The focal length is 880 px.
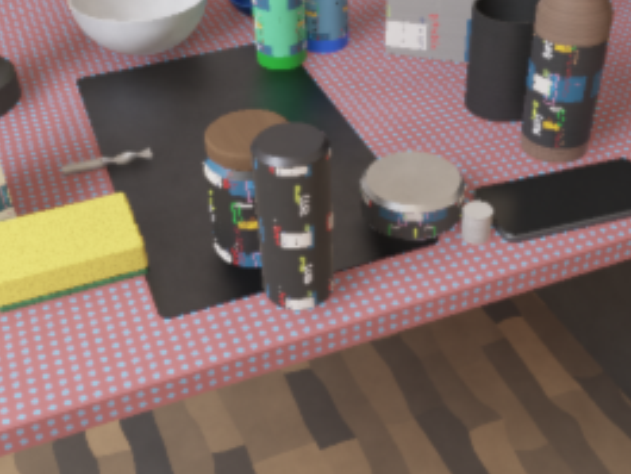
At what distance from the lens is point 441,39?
0.939 m

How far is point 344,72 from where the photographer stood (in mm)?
940

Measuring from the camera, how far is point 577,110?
761 millimetres

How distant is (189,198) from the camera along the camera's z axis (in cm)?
76.8

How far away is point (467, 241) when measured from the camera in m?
0.710

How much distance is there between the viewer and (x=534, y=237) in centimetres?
70.7

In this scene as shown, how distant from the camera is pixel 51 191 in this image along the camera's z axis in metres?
0.787
